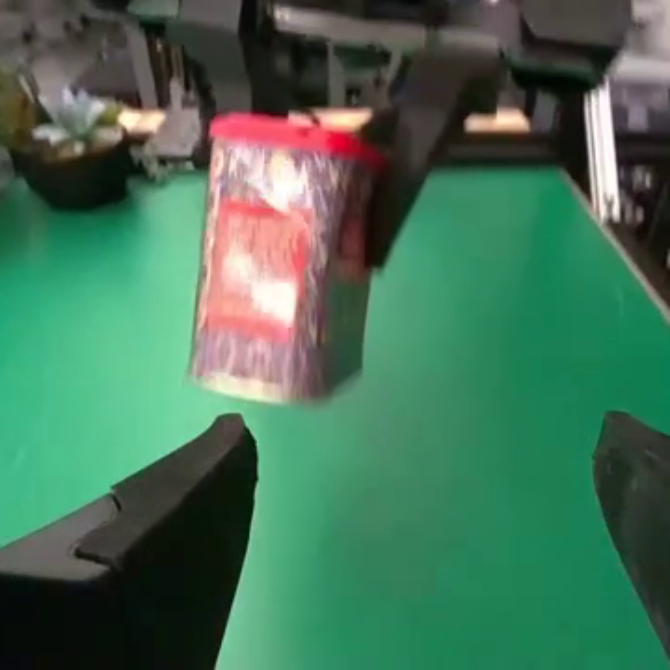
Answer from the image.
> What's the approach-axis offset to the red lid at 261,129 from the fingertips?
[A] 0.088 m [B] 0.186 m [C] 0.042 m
[A] 0.088 m
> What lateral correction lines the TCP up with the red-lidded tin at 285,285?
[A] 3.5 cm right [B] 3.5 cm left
[B] 3.5 cm left
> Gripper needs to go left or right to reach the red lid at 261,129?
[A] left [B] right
[A] left
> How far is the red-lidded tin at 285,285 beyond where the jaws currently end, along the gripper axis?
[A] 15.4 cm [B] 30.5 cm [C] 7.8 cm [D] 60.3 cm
[C] 7.8 cm
